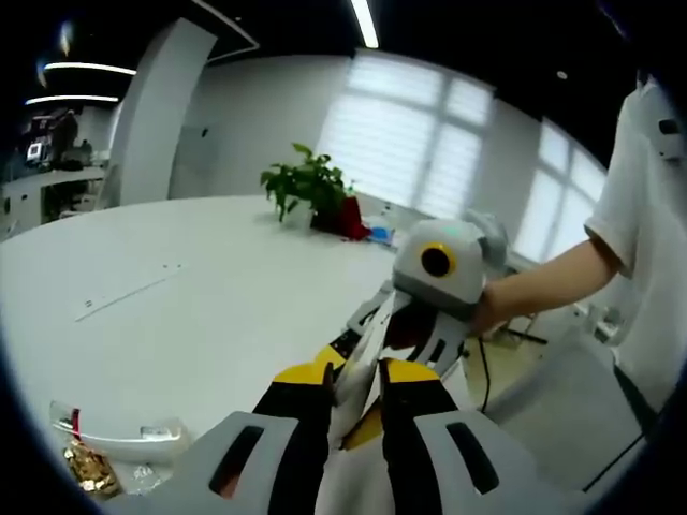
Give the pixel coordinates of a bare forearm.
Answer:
(547, 273)

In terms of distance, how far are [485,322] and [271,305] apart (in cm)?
34.4

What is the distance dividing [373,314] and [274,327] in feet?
0.72

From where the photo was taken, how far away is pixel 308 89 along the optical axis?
2.15 meters

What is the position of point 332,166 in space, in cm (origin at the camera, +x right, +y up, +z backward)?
(-17.2, 97.0, -234.8)

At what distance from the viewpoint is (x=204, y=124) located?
243.7 cm

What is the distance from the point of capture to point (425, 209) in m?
2.28

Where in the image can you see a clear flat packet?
(122, 435)

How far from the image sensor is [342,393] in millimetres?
95

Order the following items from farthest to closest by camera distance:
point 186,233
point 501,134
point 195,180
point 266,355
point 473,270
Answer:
point 195,180
point 501,134
point 186,233
point 266,355
point 473,270

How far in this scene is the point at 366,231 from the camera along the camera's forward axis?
106.9 centimetres

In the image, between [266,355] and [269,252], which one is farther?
[269,252]

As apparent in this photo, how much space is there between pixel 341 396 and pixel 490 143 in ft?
9.01

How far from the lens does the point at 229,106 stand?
2326 millimetres

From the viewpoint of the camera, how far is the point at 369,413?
0.372 ft

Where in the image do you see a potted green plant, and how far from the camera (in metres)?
[310, 194], 0.845 metres

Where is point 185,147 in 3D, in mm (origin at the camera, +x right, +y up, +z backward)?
(-2518, 1680, -2565)

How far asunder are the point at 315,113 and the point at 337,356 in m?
2.70

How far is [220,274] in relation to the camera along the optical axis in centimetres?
43.0

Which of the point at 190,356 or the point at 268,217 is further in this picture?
the point at 268,217
